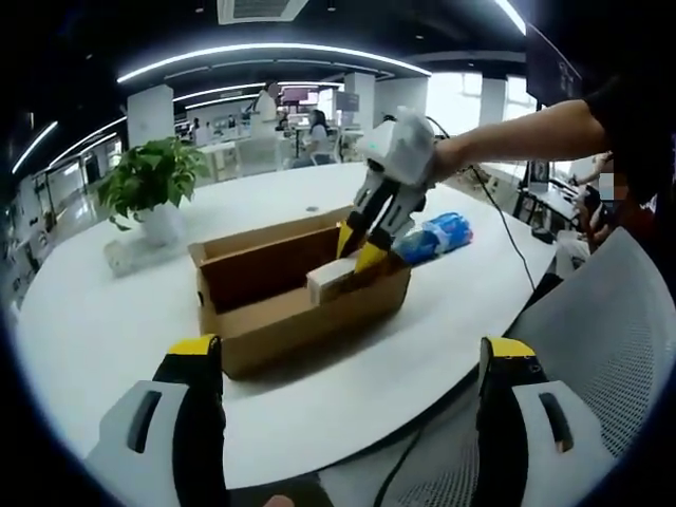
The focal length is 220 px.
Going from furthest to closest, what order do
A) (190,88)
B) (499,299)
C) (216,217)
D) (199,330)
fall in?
(190,88), (216,217), (499,299), (199,330)

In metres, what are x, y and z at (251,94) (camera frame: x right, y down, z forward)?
(-2.778, -4.331, 4.958)

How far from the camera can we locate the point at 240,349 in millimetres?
209

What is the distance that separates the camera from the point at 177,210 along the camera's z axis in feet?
1.694

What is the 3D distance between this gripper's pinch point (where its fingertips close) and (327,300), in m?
0.146

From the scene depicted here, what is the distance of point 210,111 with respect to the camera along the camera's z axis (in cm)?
460.1

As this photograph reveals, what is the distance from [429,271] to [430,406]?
27.8 centimetres

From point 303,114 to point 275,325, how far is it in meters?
3.818

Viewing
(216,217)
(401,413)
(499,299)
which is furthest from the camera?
(216,217)

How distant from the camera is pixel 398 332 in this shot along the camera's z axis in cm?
31.6

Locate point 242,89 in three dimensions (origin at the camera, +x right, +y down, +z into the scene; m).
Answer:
(-3.019, -4.434, 4.722)

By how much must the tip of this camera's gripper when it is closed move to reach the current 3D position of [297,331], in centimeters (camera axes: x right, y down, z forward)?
(-5.7, 5.1, 11.9)

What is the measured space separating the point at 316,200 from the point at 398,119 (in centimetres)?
58.3

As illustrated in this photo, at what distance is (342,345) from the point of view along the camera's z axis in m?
0.294

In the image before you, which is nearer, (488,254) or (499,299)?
(499,299)

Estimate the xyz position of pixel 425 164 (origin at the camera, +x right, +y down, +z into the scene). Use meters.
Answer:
(0.081, -0.085, 0.216)

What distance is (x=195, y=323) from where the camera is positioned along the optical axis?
297mm

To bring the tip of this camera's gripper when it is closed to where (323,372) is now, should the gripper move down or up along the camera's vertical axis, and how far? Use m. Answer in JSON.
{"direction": "down", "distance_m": 0.116}

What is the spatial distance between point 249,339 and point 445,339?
0.274 m

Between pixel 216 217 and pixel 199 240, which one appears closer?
pixel 199 240

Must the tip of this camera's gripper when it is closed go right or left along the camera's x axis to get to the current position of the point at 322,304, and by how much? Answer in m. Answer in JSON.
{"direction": "left", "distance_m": 0.026}

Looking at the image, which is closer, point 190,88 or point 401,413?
point 401,413

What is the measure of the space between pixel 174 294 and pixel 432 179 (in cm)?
49.5

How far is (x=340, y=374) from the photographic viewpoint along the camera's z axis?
0.838ft

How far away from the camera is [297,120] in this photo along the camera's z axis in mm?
3239

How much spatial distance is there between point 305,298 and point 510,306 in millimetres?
394

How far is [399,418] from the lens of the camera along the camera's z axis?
200mm
